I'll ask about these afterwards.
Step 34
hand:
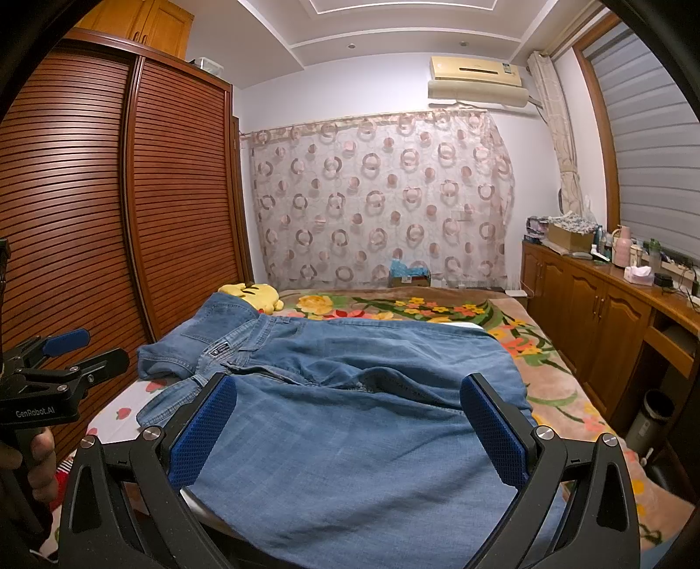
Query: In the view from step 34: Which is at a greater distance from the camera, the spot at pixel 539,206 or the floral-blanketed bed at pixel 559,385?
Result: The spot at pixel 539,206
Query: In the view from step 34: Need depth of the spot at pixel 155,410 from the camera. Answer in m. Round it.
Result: 0.30 metres
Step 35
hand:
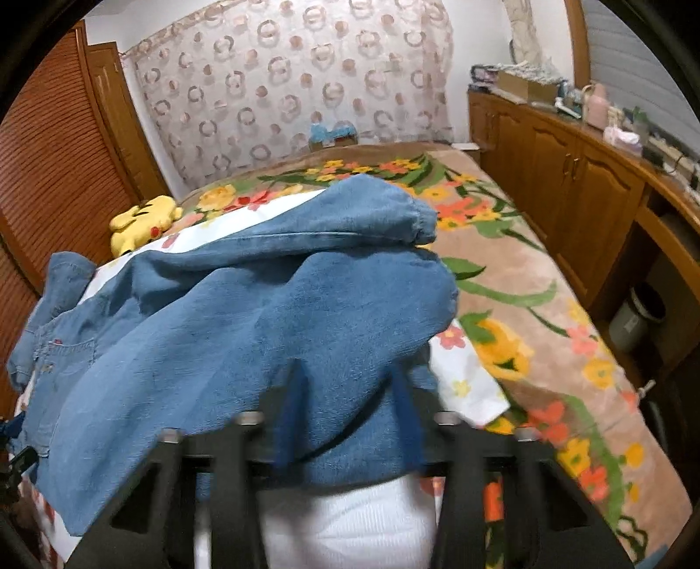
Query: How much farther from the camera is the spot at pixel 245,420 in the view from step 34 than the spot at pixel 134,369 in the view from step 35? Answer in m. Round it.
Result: 0.18 metres
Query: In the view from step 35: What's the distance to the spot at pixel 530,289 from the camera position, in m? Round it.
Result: 0.45 metres
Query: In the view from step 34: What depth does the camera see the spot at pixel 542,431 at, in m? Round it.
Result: 0.06 metres
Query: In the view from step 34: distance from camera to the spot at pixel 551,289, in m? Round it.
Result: 1.43 metres
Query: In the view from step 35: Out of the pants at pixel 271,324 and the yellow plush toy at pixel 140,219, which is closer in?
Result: The pants
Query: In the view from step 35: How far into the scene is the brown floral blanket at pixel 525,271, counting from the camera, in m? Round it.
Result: 0.49 metres
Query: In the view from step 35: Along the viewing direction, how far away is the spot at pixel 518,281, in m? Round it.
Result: 0.47 metres
